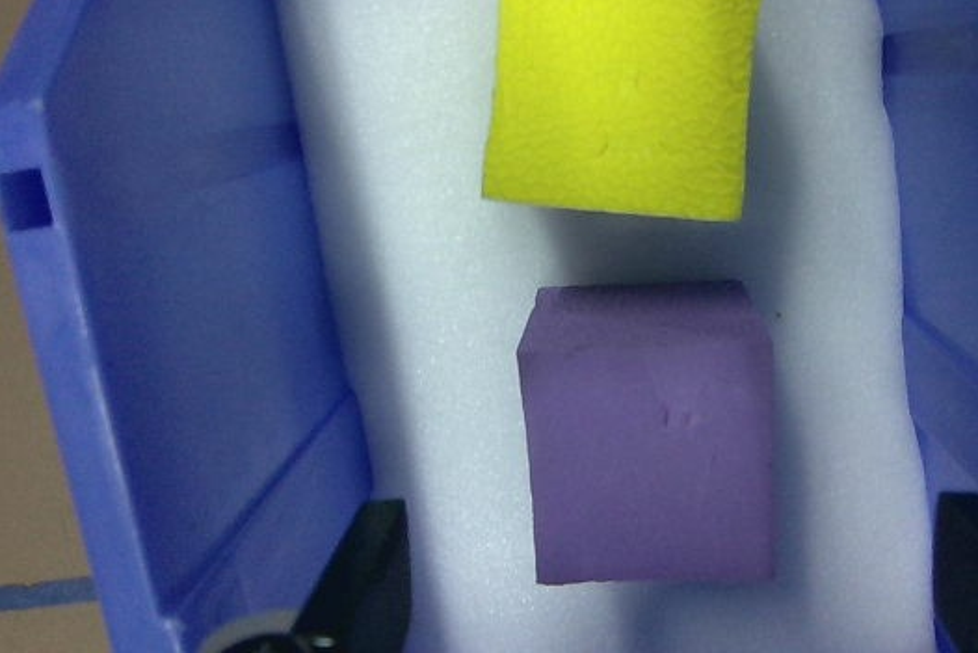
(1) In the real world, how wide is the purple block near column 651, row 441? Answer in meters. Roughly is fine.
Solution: Approx. 0.06 meters
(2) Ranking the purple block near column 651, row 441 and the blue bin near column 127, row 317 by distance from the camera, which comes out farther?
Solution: The purple block
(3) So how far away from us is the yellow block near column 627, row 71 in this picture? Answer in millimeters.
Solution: Approx. 189 millimeters
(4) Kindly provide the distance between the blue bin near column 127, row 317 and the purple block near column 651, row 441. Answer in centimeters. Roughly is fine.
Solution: Approx. 12 centimeters
